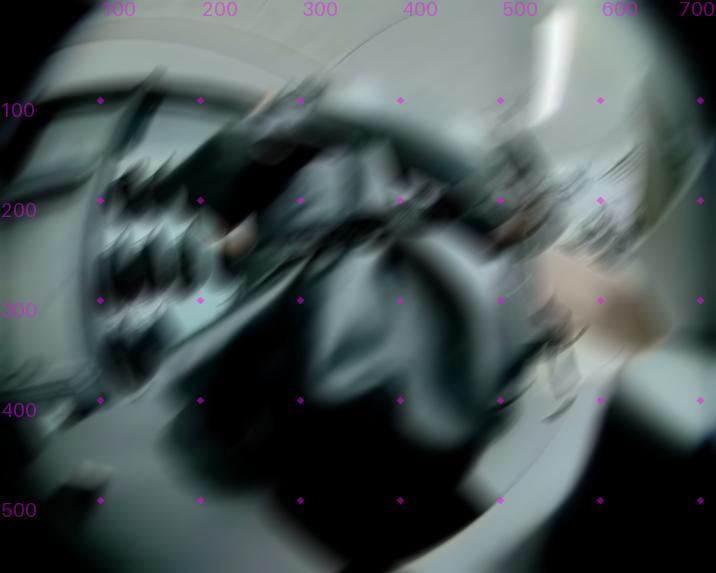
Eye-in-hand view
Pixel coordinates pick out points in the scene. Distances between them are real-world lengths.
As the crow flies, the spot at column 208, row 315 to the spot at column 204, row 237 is 0.34 m.
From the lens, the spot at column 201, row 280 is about 0.57 m away.
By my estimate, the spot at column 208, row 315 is 0.57 m from the camera.
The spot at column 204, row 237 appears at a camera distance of 0.58 m.
